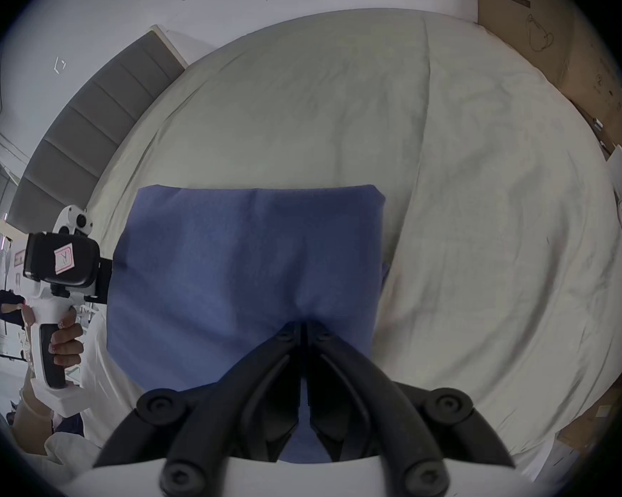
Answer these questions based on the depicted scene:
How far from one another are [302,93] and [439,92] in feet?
0.553

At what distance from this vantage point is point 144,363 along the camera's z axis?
5.96 inches

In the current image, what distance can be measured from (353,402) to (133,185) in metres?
0.445

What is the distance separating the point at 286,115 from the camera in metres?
0.196

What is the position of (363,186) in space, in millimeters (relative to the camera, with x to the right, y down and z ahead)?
(39, -45, 140)

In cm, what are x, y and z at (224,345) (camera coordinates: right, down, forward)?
(-6.5, 7.5, 13.5)

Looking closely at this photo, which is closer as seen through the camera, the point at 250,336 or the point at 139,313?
the point at 250,336

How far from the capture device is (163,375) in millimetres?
143

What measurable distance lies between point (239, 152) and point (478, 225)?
0.764 ft

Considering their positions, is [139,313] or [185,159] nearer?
[139,313]

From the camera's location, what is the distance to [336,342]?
0.274 feet

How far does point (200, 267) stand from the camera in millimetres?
156

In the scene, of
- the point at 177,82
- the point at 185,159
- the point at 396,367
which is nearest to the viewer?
the point at 396,367

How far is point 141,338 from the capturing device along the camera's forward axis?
0.527ft

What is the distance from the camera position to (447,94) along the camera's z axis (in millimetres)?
150

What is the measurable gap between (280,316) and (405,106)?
22.4 cm

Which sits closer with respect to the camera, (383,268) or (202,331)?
(383,268)

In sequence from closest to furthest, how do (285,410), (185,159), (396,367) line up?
1. (285,410)
2. (396,367)
3. (185,159)

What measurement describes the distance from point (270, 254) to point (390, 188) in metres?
0.100

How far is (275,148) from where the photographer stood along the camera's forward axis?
0.597 ft

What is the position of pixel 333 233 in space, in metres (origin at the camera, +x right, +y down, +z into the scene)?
(0.015, -0.010, 0.133)

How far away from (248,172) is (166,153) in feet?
0.717

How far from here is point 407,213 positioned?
129 mm
